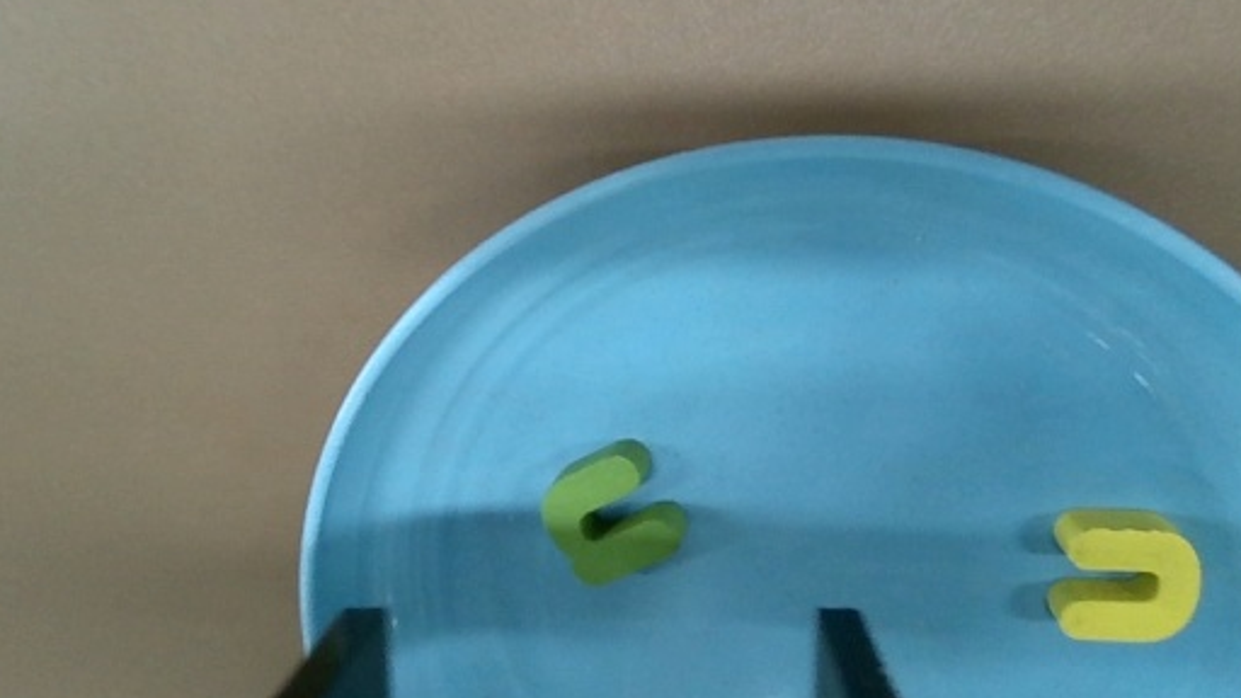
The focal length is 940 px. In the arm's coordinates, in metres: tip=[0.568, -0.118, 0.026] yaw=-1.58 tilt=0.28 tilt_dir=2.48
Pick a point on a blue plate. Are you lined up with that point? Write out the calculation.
Blue plate: pixel (895, 304)
Where the gripper would land: (623, 577)
Error right in the image ≈ 0.049 m
Error up in the image ≈ 0.054 m
Image right, in the arm's axes = (cos(yaw), sin(yaw)) = (cos(-1.58), sin(-1.58)) = (-0.009, -1.000)
Image up, in the arm's axes = (-sin(yaw), cos(yaw)) = (1.000, -0.009)
Move = error right × image right + error up × image up = 0.049 × (-0.009, -1.000) + 0.054 × (1.000, -0.009) = (0.054, -0.049) m
Goal = tip + move = (0.568, -0.118) + (0.054, -0.049) = (0.622, -0.167) m
Distance to move = √(0.054² + (-0.049)²) = 0.073 m
Lined up (within 0.02 m)? 0.073 ≥ 0.02, so no
